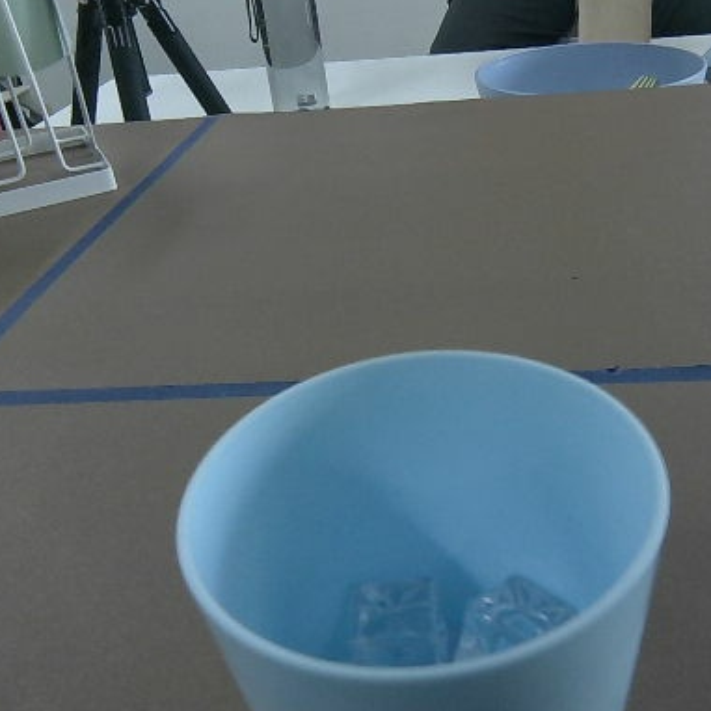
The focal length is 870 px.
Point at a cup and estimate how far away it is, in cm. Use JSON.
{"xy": [460, 469], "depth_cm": 17.7}
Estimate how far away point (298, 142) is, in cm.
60.8
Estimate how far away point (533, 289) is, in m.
0.384
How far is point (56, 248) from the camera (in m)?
0.472
